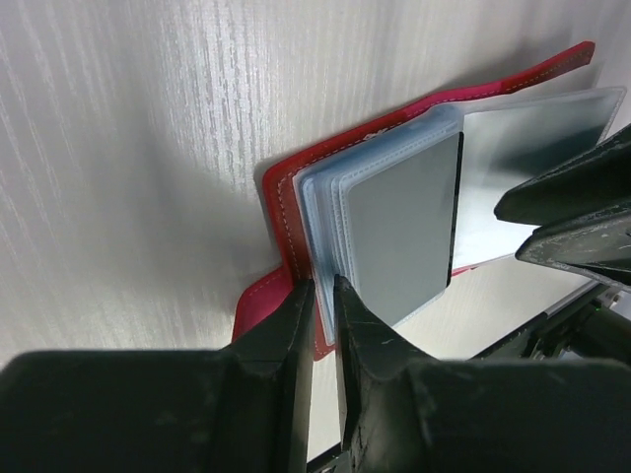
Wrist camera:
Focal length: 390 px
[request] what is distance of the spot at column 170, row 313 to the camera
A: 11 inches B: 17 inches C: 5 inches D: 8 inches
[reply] C
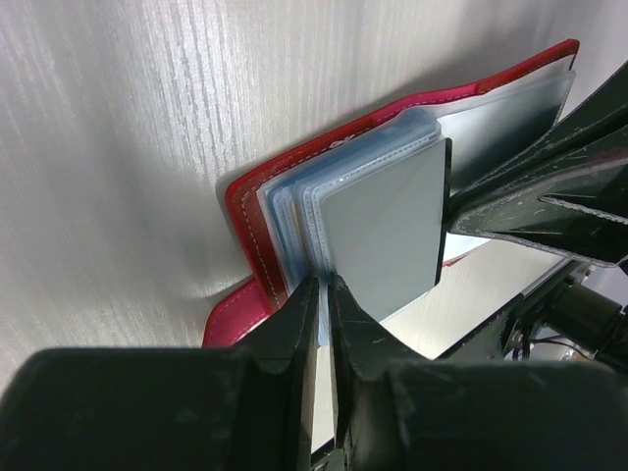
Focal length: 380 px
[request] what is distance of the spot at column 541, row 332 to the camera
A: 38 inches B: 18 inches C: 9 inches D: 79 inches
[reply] B
